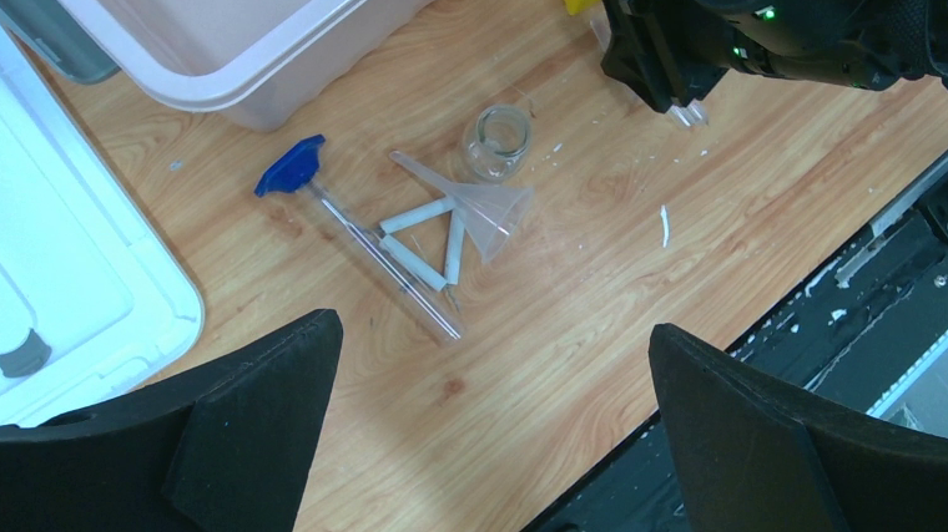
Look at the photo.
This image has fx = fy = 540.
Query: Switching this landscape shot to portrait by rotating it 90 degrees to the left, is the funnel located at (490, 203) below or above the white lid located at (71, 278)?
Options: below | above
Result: above
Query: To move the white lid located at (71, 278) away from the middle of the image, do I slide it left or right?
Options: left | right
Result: left
